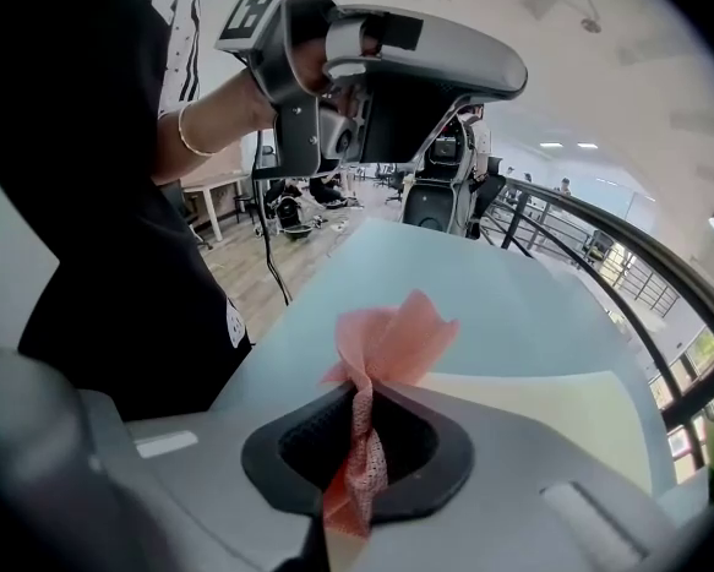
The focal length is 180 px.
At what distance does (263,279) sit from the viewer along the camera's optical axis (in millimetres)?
1580

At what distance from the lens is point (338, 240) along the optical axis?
225.5 centimetres

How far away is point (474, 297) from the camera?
0.301 meters

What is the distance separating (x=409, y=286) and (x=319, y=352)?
0.189 meters

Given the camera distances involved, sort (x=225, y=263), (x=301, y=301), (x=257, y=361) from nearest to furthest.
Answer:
(x=257, y=361) < (x=301, y=301) < (x=225, y=263)

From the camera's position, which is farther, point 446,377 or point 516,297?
point 516,297

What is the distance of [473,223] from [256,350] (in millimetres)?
1673

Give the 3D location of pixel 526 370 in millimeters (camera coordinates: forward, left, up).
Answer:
(183, -227, -114)

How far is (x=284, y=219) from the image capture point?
232.6 cm

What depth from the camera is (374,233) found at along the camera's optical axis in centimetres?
48.6

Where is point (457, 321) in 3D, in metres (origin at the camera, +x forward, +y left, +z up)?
(0.247, -0.146, -0.052)

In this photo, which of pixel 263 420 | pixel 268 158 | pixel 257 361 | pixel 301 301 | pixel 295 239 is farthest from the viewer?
pixel 268 158

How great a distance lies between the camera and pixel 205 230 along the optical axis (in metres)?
2.400

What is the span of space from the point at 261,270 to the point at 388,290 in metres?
1.705

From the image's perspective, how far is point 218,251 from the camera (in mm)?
1939

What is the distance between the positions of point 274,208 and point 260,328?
5.972 ft

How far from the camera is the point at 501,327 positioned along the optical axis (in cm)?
24.5

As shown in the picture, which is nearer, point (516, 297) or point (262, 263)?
point (516, 297)

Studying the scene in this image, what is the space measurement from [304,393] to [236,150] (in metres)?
4.072

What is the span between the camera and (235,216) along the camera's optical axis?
2.867 m

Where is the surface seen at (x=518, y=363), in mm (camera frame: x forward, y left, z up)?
(193, -221, -105)

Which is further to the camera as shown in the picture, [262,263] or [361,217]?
[361,217]

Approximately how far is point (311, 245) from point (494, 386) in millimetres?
2138
